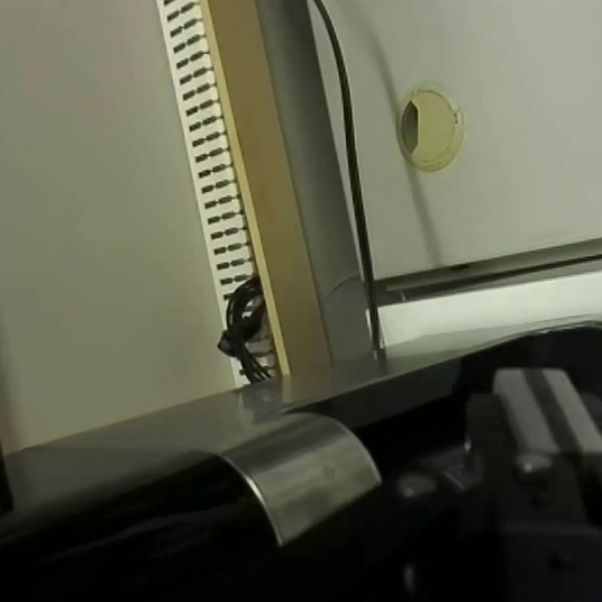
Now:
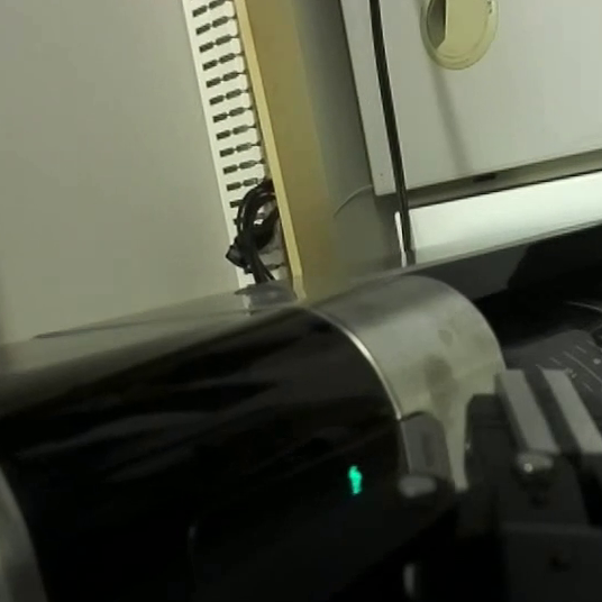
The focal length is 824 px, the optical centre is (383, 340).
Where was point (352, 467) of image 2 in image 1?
hidden
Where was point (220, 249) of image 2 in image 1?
[213, 341]
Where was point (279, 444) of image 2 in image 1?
[175, 571]
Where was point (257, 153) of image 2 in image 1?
[246, 252]
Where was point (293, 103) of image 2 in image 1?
[279, 206]
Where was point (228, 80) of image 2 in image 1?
[220, 187]
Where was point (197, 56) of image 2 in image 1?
[193, 166]
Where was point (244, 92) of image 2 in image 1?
[234, 198]
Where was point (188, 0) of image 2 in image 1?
[185, 117]
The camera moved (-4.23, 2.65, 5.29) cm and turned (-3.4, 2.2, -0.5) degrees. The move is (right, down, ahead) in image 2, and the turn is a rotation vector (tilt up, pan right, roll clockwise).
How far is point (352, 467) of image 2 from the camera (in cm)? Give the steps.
Same point in image 1: hidden, so can't triangulate
Estimated depth ≈ 17.2 cm
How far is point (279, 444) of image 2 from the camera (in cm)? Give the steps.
Same point in image 1: (175, 571)
Lens distortion: small
With the camera's turn undone = (175, 571) rotated by (3.4, -2.2, 0.5) degrees = (143, 519)
Shift in x = 143 - 279 = -136 px
Pixels from centre = 143 - 383 = -240 px
Depth = (focal length × move right - pixels from centre × move ahead) / shift = (824 × (-4.23) - (-240) × 5.29) / (-136) = (-3485.52 - (-1269.6)) / (-136) = -2215.92 / (-136) = 16.3 cm
